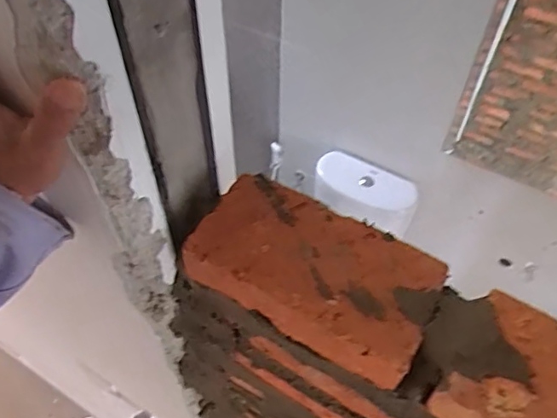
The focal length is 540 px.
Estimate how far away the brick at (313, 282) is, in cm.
43.3
